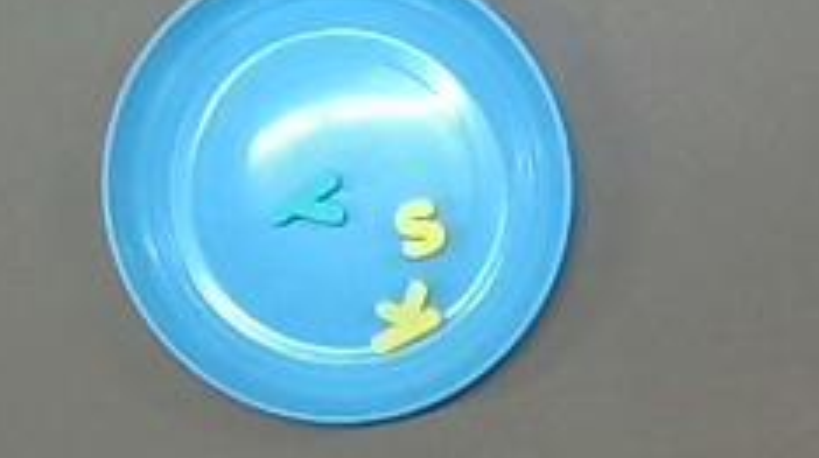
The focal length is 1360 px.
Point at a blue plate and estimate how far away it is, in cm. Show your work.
Location: (208, 235)
Edge pixels: (103, 187), (572, 187)
Span in pixels = 572 - 103 = 469 px
True span ≈ 19.9 cm
Depth = focal length * true span / span in pixels = 1360 * 19.9 / 469 = 57.7 cm
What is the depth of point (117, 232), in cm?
57.7
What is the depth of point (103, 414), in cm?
60.8
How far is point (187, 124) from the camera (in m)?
0.58
